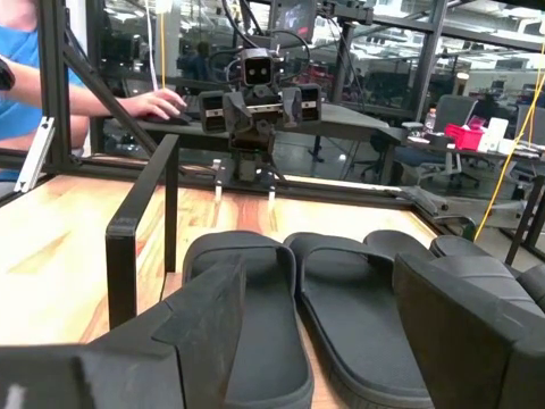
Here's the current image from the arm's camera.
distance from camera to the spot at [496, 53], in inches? 132.9in
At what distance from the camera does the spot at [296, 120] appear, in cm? 58.2cm
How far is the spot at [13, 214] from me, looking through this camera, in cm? 54.1cm
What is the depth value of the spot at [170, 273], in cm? 42.8cm
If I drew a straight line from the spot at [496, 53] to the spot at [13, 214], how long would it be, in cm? 405.9cm
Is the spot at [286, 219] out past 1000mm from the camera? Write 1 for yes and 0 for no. 0
